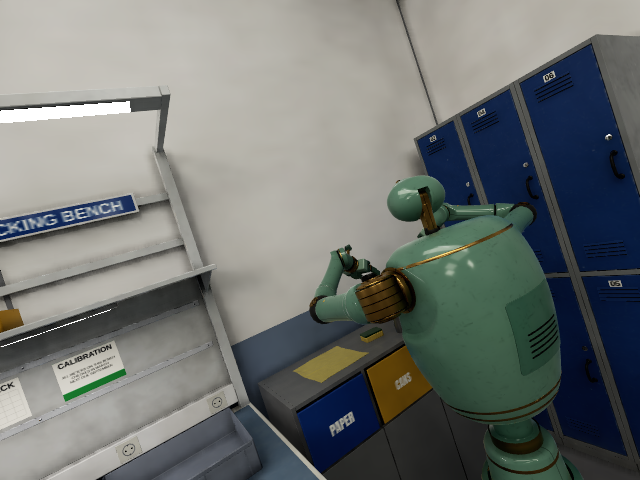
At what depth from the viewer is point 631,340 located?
132.9 cm

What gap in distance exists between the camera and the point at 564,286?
148.1 cm

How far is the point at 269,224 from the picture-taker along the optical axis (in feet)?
5.265

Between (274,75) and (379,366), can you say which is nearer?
(379,366)

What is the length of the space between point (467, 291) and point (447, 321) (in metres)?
0.080

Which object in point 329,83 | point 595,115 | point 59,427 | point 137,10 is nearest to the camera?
point 59,427

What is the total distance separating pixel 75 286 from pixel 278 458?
0.942 meters

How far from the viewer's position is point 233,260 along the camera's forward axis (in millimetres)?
1499

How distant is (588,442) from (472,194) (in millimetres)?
1319

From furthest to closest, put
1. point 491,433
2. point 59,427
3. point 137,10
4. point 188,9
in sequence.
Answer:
point 188,9 → point 137,10 → point 59,427 → point 491,433

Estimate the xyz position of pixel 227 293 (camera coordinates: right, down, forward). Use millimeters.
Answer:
(-411, 238, 1466)

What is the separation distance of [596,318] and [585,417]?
0.539m

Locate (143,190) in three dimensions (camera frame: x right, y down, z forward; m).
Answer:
(-0.730, -0.205, 1.366)

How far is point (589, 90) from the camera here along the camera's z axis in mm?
1217

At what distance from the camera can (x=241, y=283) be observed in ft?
4.925

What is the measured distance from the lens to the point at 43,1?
4.246ft

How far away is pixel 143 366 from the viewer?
1.253 metres

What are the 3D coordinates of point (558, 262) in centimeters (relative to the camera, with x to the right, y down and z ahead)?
(106.4, 10.0, 147.4)

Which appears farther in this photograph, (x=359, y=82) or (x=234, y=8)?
(x=359, y=82)

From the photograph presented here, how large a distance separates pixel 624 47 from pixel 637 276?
879 mm

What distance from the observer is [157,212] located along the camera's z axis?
54.29 inches

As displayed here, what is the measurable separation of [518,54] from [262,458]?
2200 mm

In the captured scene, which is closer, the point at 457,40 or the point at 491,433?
the point at 491,433
